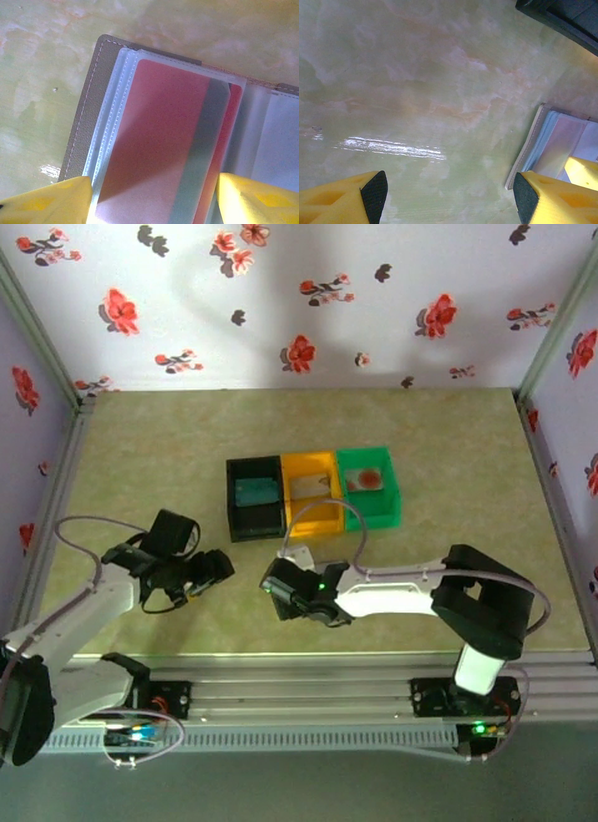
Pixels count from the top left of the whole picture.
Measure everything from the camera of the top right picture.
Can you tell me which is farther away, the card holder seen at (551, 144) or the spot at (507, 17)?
That would be the card holder seen at (551, 144).
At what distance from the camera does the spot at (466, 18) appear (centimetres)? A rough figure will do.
Roughly 13 cm.
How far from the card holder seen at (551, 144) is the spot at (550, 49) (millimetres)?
Somewhere around 105 mm.
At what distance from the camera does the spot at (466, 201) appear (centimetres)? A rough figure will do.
Depth: 19 cm.
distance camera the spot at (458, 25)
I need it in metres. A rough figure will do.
About 0.13 m from the camera.
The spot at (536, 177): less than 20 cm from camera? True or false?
True.
